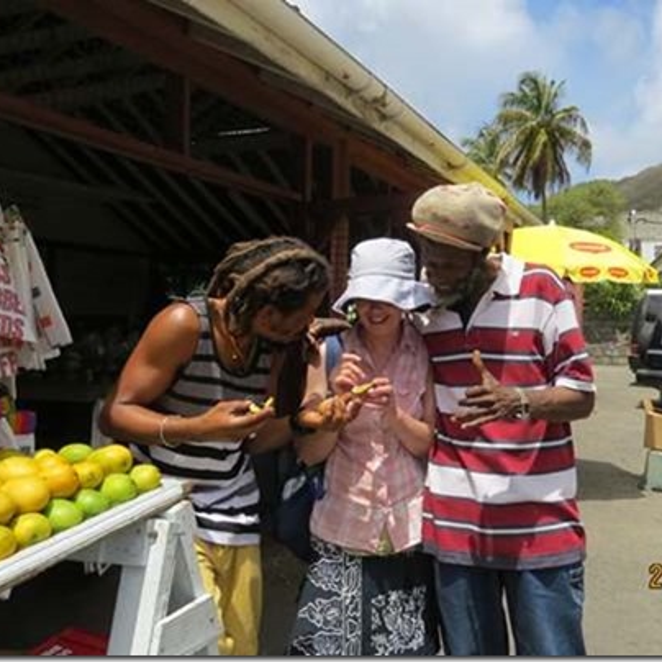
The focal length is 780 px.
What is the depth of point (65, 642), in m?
2.19
